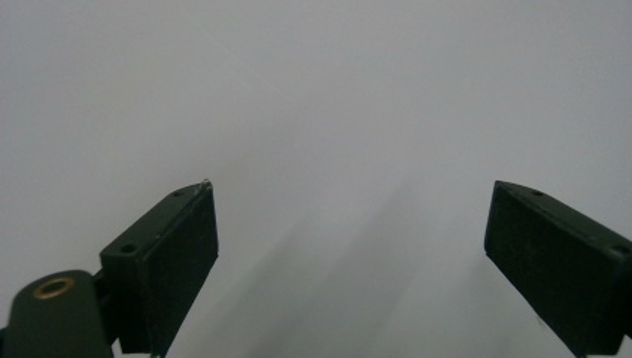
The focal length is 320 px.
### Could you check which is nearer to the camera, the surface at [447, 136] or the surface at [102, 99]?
The surface at [447, 136]

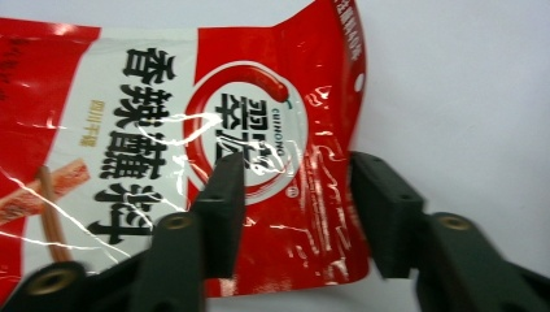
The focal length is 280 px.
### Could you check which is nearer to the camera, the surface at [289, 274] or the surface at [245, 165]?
The surface at [289, 274]

